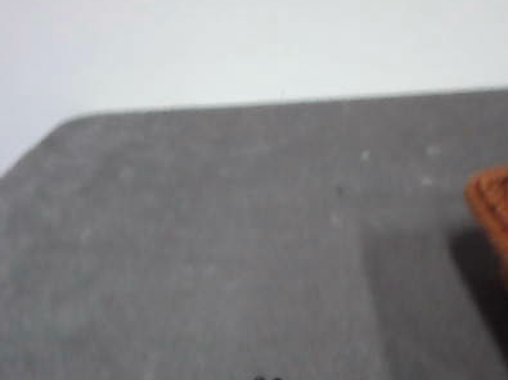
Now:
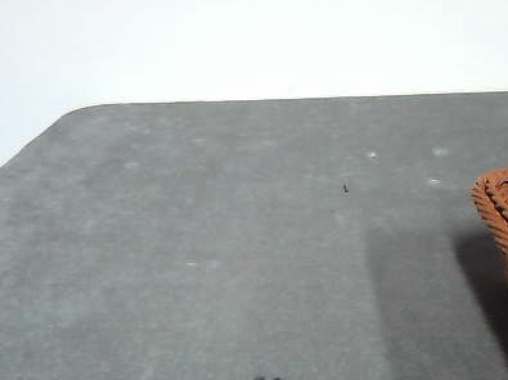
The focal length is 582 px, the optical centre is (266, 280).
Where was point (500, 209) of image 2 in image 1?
[493, 208]
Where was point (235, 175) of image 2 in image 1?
[231, 179]
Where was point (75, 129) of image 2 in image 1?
[69, 138]
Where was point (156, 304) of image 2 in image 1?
[154, 310]
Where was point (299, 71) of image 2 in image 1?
[291, 75]
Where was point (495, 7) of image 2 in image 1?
[484, 6]
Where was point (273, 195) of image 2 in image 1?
[268, 199]
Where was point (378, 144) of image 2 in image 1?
[371, 145]
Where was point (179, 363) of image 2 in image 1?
[179, 368]
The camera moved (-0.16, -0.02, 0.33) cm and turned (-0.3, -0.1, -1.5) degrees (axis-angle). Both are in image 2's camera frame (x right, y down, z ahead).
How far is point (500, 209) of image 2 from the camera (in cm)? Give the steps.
Same point in image 1: (493, 208)
Lens distortion: small
Without the rotation = (493, 208) rotated by (0.3, 0.1, 1.5) degrees = (496, 211)
Parallax in x = 496 - 500 = -4 px, too small to triangulate
Depth by eye ≈ 32.5 cm
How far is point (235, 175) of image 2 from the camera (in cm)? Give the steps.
Same point in image 1: (231, 179)
Lens distortion: small
Without the rotation = (231, 179) rotated by (0.3, 0.1, 1.5) degrees = (235, 175)
Parallax in x = 235 - 235 = 0 px, too small to triangulate
Depth by eye ≈ 54.0 cm
